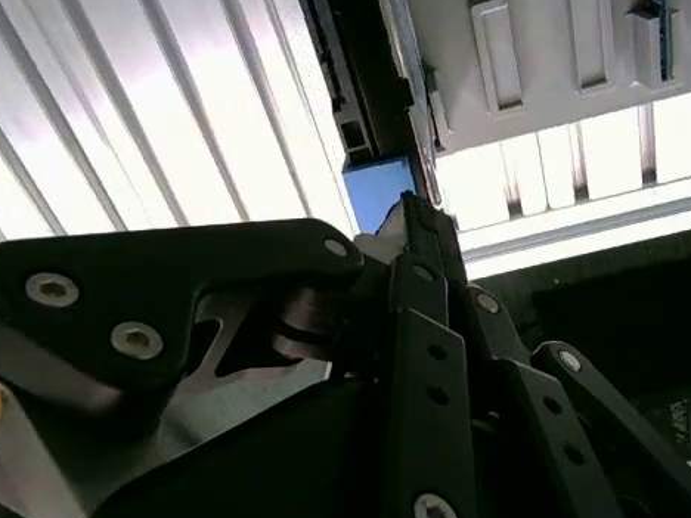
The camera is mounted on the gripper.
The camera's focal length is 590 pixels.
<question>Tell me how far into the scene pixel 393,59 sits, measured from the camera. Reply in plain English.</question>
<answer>It's 6.4 in away.</answer>
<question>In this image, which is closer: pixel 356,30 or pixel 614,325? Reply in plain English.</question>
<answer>Pixel 356,30.</answer>
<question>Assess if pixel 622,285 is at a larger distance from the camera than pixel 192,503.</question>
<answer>yes</answer>
